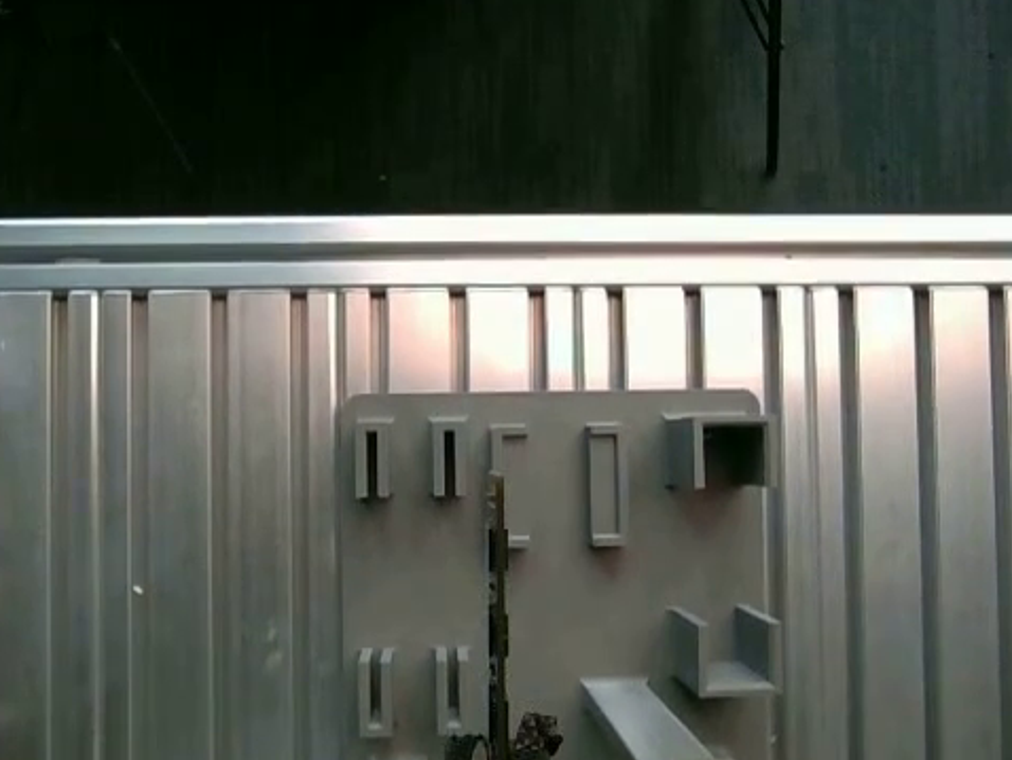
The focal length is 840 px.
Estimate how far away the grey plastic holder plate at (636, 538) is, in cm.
39.6
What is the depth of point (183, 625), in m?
0.412
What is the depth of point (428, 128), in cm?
124.3
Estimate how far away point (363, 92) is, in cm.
124.4
